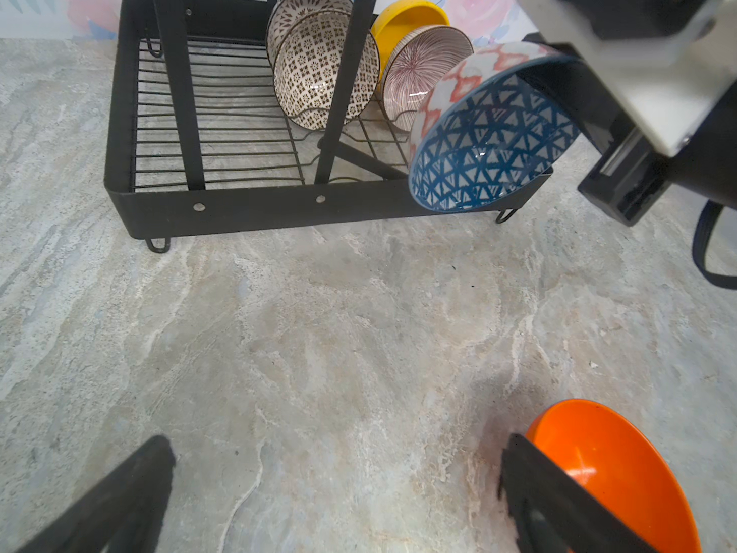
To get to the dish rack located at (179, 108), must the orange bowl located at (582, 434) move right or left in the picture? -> left
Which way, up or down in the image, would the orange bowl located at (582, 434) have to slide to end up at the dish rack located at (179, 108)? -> up
